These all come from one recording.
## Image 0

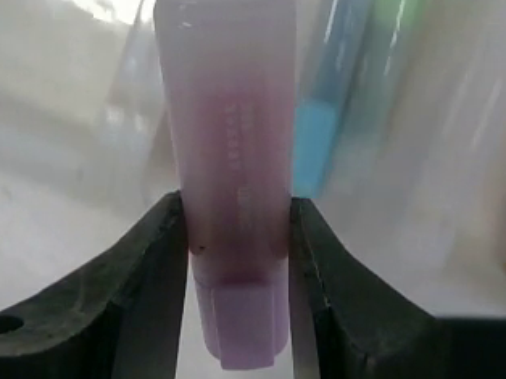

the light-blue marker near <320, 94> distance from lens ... 29.3 cm.
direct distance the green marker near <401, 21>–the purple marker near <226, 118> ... 18.3 cm.
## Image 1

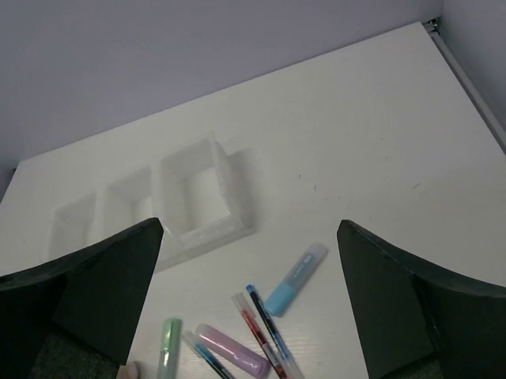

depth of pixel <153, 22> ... 59.5 cm.
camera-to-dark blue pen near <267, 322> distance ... 42.0 cm.
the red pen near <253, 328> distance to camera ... 42.3 cm.
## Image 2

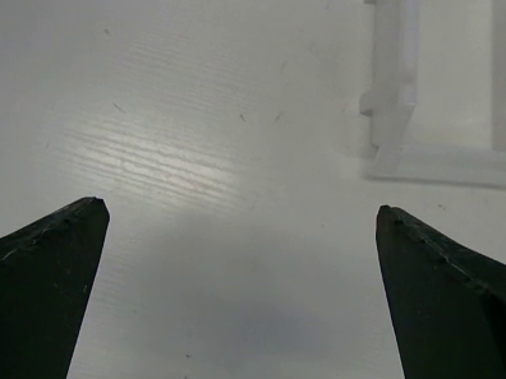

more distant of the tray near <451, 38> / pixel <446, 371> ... The tray near <451, 38>.
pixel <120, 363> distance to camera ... 34.9 cm.
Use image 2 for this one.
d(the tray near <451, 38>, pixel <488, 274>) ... 34.6 cm.
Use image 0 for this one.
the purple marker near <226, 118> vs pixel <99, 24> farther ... Pixel <99, 24>.
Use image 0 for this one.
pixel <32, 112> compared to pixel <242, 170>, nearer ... Pixel <242, 170>.
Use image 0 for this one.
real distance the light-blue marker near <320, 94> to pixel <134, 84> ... 9.9 cm.
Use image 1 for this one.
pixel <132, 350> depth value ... 47.4 cm.
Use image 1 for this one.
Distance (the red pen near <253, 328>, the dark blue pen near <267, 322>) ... 2.2 cm.
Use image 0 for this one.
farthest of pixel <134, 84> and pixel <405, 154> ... Pixel <405, 154>.
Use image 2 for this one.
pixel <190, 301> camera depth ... 35.6 cm.
